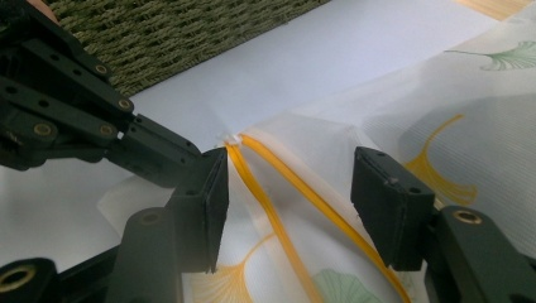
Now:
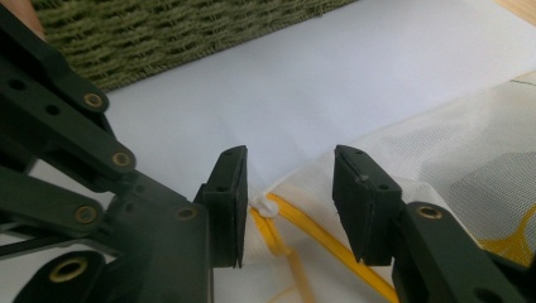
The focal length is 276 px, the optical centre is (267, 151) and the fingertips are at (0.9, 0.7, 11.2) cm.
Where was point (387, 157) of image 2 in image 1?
[337, 115]
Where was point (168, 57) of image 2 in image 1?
[160, 70]
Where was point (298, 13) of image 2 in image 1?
[266, 22]
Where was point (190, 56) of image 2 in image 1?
[177, 67]
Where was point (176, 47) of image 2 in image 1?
[165, 61]
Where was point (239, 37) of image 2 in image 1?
[218, 48]
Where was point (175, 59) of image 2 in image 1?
[165, 72]
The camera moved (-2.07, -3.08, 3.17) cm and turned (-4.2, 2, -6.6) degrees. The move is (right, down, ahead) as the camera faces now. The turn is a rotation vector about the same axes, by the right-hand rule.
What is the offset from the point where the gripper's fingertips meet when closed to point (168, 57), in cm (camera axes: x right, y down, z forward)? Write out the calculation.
Match in image 1: (160, 70)
Lens distortion: small
Corrected for the turn = (160, 70) rotated by (4.2, -2, 6.6) degrees = (157, 33)
Shift in y = 33 − 57 = -24 px
Pixels from centre = 33 − 151 = -118 px
Depth = (focal length × move down − pixels from centre × move ahead) ÷ shift = (276 × (-3.08) − (-118) × 3.17) ÷ (-24) = (-850.08 − (-374.06)) ÷ (-24) = -476.02 ÷ (-24) = 19.8 cm
Right of the camera = (x − centre x) × depth ÷ focal length = (168 − 267) × 19.8 ÷ 276 = -7.1 cm
Down from the camera = (y − centre y) × depth ÷ focal length = (57 − 151) × 19.8 ÷ 276 = -6.7 cm
Offset = (right, down, depth) − fingertips = (-7.1, -6.7, 19.8) − (0.9, 0.7, 11.2) = (-8.0, -7.4, 8.6) cm
Would closing now pinch that exact spot? no
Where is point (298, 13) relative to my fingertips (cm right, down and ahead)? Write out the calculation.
Match in image 1: (266, 22)
Lens distortion: small
Corrected for the turn = (266, 22) rotated by (4.2, -2, 6.6) degrees = (273, -3)
Shift in x = 273 − 298 = -25 px
Pixels from centre = 273 − 267 = 6 px
Depth = (focal length × move right − pixels from centre × move ahead) ÷ shift = (276 × (-2.07) − 6 × 3.17) ÷ (-25) = (-571.32 − 19.02) ÷ (-25) = -590.34 ÷ (-25) = 23.6 cm
Right of the camera = (x − centre x) × depth ÷ focal length = (298 − 267) × 23.6 ÷ 276 = 2.7 cm
Down from the camera = (y − centre y) × depth ÷ focal length = (13 − 151) × 23.6 ÷ 276 = -11.8 cm
Offset = (right, down, depth) − fingertips = (2.7, -11.8, 23.6) − (0.9, 0.7, 11.2) = (1.8, -12.5, 12.4) cm
Would closing now pinch that exact spot? no
